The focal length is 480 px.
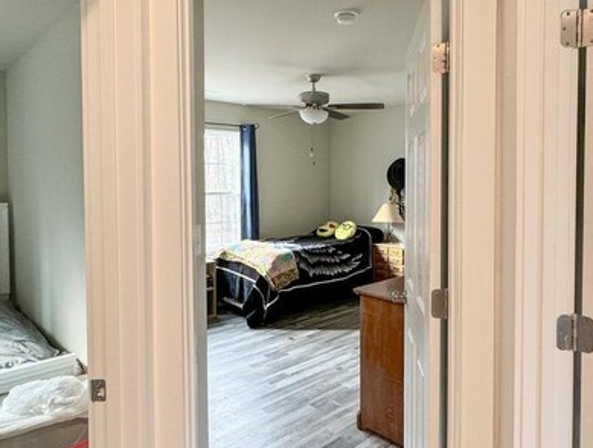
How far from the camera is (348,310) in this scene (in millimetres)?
5543

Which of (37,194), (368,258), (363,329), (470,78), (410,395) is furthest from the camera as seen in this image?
(368,258)

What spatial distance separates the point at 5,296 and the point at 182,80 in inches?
130

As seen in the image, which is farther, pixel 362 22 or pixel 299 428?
pixel 362 22

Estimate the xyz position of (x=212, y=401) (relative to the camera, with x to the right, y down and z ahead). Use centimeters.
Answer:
(-55, 118, 317)

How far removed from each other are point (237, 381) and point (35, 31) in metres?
2.52

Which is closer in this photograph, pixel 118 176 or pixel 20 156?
pixel 118 176

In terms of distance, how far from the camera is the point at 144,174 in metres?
1.23

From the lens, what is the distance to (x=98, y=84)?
123 cm

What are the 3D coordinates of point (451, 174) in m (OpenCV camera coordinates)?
(0.41, -0.13, 1.25)

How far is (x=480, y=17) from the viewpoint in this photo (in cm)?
121

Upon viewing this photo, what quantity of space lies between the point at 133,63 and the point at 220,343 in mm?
3559

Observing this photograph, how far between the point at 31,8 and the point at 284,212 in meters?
4.67

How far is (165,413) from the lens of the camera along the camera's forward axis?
4.11ft

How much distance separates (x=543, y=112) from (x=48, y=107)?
107 inches

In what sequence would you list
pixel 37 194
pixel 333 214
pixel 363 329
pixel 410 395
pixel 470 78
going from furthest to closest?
1. pixel 333 214
2. pixel 37 194
3. pixel 363 329
4. pixel 410 395
5. pixel 470 78

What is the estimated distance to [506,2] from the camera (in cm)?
118

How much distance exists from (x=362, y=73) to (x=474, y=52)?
3589mm

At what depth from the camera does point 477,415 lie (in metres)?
1.19

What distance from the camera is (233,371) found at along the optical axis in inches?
146

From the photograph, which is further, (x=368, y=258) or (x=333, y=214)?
(x=333, y=214)

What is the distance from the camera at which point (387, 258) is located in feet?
20.5

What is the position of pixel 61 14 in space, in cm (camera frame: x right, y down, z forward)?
(-120, -107, 271)
